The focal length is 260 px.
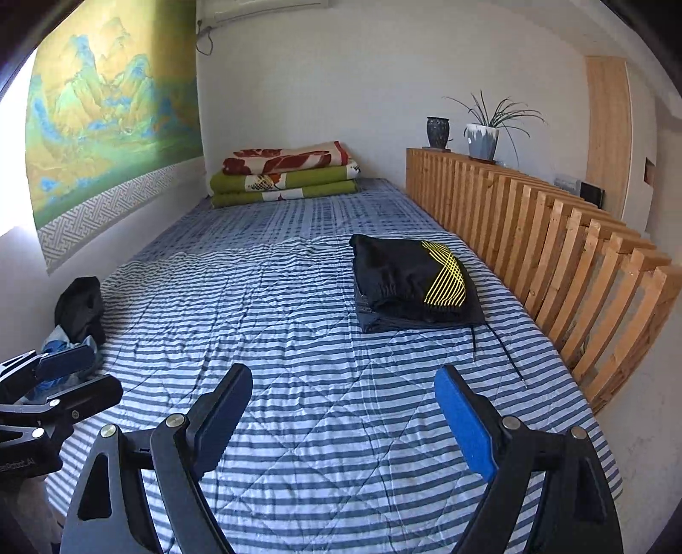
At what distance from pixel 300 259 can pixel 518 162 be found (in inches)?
91.89

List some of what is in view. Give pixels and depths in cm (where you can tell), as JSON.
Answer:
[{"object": "striped bed", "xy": [273, 307], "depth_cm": 58.4}, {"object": "thin black cord", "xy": [505, 354]}, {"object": "potted plant", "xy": [484, 137], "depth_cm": 76.1}, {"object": "wooden slat rail", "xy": [554, 243], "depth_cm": 42.0}]

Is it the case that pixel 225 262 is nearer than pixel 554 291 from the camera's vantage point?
No

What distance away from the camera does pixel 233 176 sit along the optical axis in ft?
4.393

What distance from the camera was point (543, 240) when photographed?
46.6 centimetres

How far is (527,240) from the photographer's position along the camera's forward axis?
1.703ft

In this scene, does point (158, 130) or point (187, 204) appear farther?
point (187, 204)

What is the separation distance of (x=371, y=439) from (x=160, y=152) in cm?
163.9

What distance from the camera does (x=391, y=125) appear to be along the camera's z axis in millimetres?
1629

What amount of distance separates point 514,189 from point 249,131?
181.4 centimetres

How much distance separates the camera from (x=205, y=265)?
778mm

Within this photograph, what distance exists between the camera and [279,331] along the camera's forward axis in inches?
20.18

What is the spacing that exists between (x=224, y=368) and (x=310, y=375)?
0.163 meters

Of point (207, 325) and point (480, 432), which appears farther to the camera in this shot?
point (207, 325)

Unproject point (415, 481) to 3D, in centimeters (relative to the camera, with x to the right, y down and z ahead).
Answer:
(9.3, 24.2, 25.8)

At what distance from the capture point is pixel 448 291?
1.591ft

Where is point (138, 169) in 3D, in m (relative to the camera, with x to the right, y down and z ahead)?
(-1.012, -0.615, 0.875)

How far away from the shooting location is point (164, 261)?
0.853 metres
